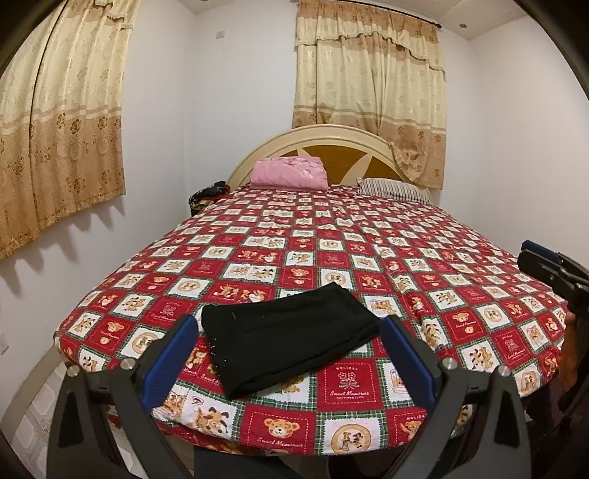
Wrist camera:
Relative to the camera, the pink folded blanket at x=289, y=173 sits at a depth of 154.0 centimetres.
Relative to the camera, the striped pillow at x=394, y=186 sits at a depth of 155.9 centimetres.
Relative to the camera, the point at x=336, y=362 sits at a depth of 31.0 centimetres.
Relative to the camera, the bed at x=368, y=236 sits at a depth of 79.8 centimetres.
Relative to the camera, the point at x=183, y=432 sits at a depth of 20.6 centimetres.
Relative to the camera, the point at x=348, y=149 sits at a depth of 174.8 centimetres.
